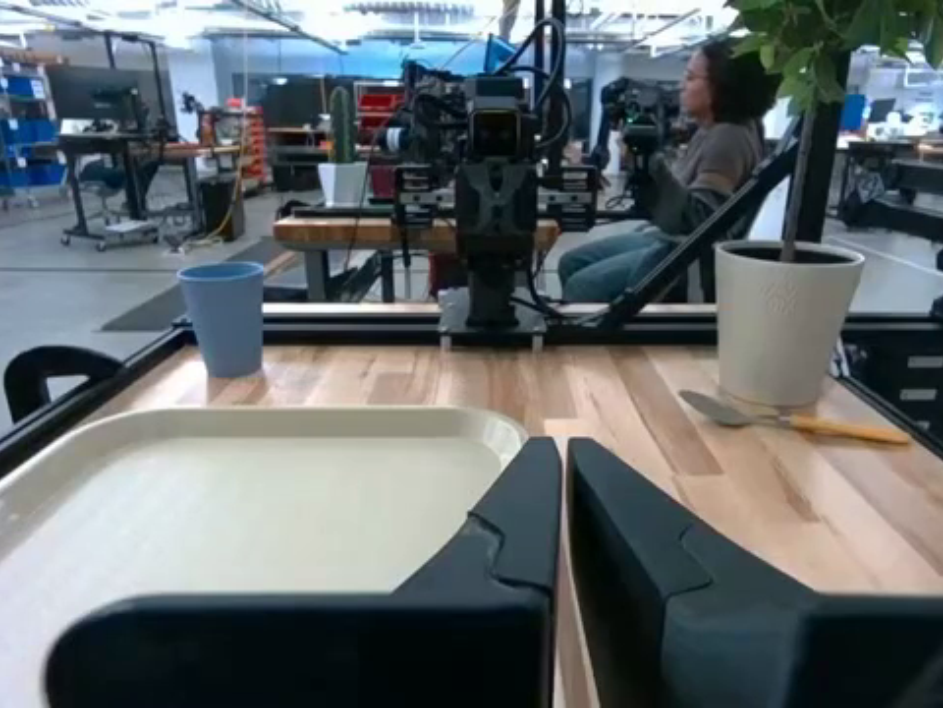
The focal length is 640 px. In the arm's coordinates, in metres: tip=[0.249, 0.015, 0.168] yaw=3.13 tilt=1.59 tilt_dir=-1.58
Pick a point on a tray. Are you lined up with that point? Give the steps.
Tray: at (181, 500)
Spot straight below the gripper: below the image
Error right in the image ≈ -0.248 m
Error up in the image ≈ 0.290 m
Image right, in the arm's axes = (cos(yaw), sin(yaw)) = (cos(3.13), sin(3.13)) = (-1.000, 0.012)
Image up, in the arm's axes = (-sin(yaw), cos(yaw)) = (-0.012, -1.000)
Move = error right * image right + error up * image up = -0.248 * (-1.000, 0.012) + 0.290 * (-0.012, -1.000) = (0.245, -0.293) m
Goal = tip + move = (0.249, 0.015) + (0.245, -0.293) = (0.494, -0.278) m
Distance to move = sqrt(0.245^2 + (-0.293)^2) = 0.382 m
Lined up (within 0.02 m)? 0.382 >= 0.02, so no
